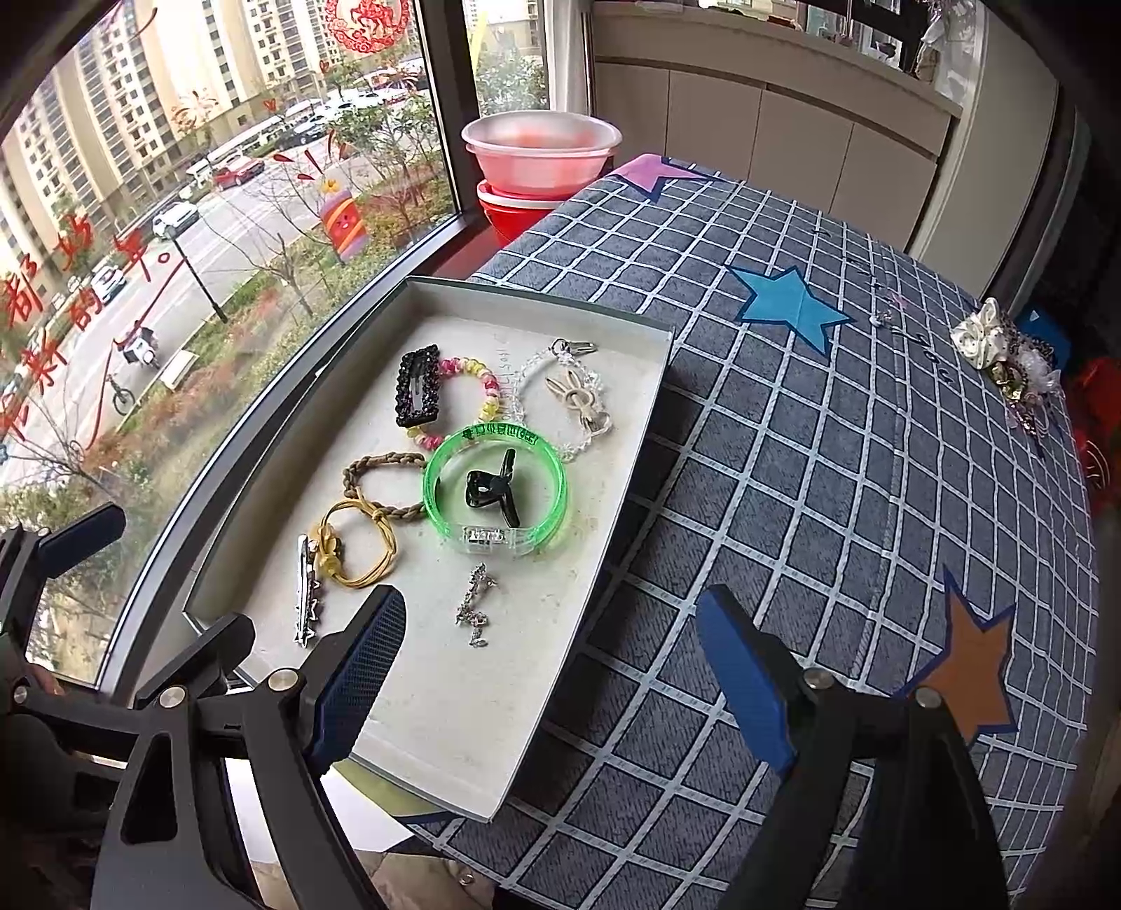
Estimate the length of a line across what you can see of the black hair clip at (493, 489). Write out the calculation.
Real size: about 2.4 cm
Endpoints: (466, 491), (511, 488)
Apparent size = sqrt((511 - 466)^2 + (491 - 488)^2) = 45 px
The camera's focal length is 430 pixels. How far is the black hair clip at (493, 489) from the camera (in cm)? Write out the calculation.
Distance from the camera = focal length * real size / apparent size = 430 * 2.4 / 45 = 22.9 cm
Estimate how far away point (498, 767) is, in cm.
16.9
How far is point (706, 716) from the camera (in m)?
0.176
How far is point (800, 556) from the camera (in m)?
0.211
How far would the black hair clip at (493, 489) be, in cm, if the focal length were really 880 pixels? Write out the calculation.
Distance from the camera = focal length * real size / apparent size = 880 * 2.4 / 45 = 46.9 cm
